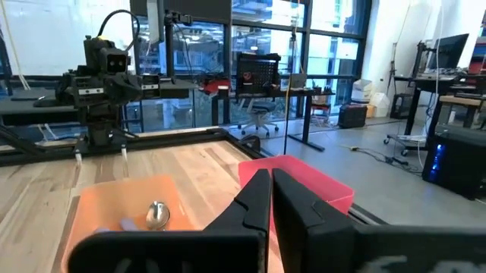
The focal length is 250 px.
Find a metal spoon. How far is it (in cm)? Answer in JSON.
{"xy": [159, 213], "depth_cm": 38.9}
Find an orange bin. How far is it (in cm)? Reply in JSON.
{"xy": [117, 200], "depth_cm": 39.2}
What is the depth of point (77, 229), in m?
0.30
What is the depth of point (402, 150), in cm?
340.3
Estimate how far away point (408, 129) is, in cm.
362.1
